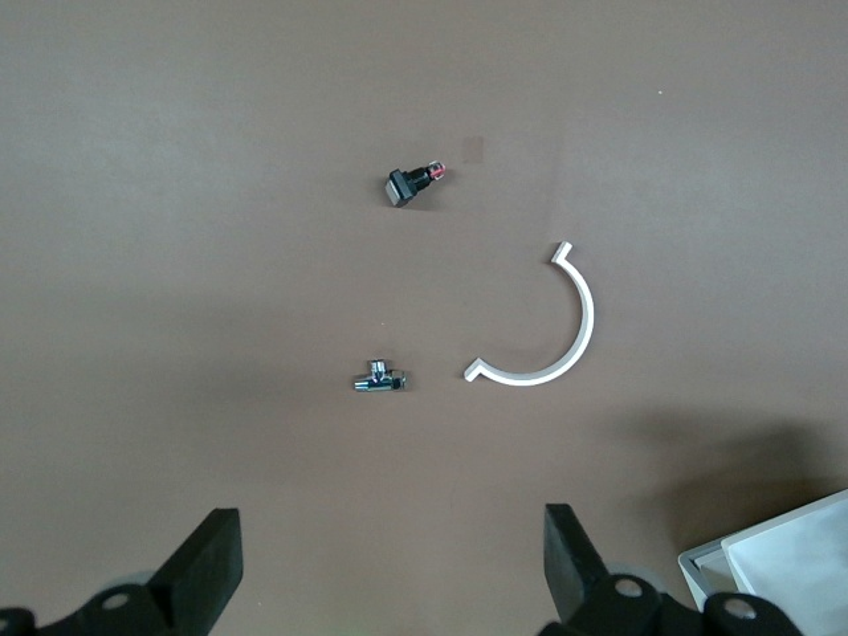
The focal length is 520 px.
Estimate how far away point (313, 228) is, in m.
0.592
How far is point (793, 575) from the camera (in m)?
0.562
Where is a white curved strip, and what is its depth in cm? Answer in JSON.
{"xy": [481, 367], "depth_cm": 60.0}
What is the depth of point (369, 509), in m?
0.648
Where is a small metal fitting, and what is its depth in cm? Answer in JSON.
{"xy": [378, 380], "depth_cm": 60.0}
